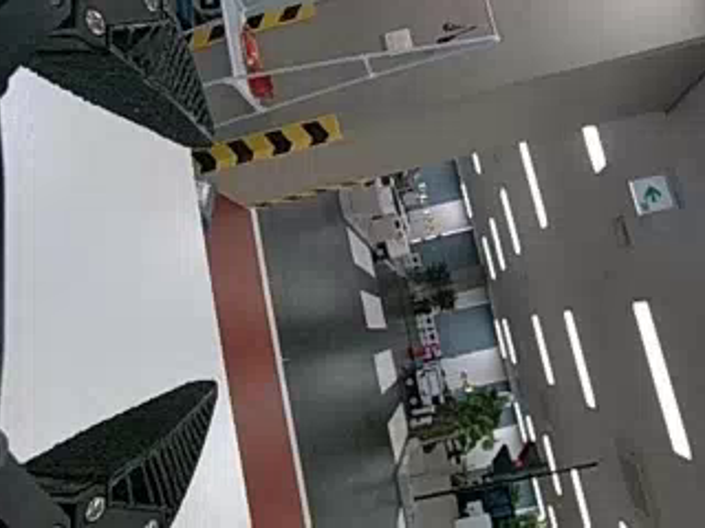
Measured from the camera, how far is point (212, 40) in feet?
8.06

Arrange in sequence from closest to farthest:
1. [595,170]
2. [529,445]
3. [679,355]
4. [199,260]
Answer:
[199,260], [679,355], [595,170], [529,445]

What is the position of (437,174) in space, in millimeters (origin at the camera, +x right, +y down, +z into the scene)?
(1702, -1775, 9380)

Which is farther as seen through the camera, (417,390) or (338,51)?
(417,390)

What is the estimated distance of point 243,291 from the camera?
9.365 feet

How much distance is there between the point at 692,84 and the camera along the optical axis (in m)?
2.40

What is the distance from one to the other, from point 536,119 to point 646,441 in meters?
3.44

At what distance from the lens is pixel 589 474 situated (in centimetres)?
638.0

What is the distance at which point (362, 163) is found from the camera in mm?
2742

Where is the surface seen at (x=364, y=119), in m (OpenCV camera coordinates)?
(0.063, -0.682, 2.260)

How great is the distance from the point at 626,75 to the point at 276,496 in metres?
2.83

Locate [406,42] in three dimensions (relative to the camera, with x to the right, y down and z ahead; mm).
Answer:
(261, -1055, 2251)

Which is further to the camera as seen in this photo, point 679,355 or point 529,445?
point 529,445

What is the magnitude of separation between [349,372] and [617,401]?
2.85 m

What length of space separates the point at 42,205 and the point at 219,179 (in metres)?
2.28

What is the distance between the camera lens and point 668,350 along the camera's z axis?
3.38 meters

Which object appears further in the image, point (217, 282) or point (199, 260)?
point (217, 282)

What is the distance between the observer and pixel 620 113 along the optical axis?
2.63m

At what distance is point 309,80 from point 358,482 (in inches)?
134.97

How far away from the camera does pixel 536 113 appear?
8.120 feet

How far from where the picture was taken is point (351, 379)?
16.394 ft

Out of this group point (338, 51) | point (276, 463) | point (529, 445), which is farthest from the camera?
point (529, 445)

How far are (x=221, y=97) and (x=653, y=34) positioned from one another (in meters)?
2.05
